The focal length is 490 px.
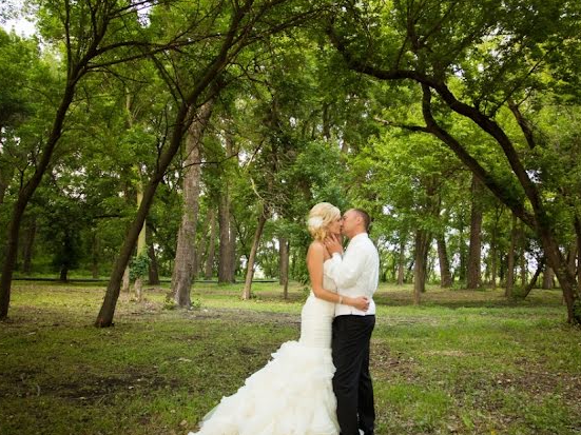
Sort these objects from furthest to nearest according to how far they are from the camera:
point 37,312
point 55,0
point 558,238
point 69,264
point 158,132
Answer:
point 69,264 > point 158,132 > point 558,238 > point 37,312 > point 55,0

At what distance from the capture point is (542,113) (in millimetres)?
16149

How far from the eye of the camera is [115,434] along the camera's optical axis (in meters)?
5.11

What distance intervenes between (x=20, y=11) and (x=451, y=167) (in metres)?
13.5

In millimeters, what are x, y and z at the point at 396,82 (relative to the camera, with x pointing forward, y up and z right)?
(11628, 3321, 2631)

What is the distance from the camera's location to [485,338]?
35.3 ft

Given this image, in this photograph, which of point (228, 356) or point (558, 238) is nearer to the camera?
point (228, 356)

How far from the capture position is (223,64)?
1055 cm

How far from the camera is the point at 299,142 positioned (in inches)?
825

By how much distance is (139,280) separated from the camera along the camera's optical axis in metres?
20.0

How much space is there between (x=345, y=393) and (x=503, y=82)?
9.23 metres

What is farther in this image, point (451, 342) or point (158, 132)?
point (158, 132)

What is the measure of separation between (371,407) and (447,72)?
8.84 metres

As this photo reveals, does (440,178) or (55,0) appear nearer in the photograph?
(55,0)

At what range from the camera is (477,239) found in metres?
29.7

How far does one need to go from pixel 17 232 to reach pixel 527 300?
20812mm

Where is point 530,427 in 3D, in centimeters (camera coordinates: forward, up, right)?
(492, -221, 253)

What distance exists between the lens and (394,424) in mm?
5197

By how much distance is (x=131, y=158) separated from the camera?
18210 millimetres

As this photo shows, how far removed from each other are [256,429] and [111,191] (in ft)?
71.3

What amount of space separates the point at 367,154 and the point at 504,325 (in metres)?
12.7

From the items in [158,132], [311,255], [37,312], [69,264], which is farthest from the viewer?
[69,264]

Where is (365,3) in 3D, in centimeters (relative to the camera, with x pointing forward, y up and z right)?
(994, 449, 158)
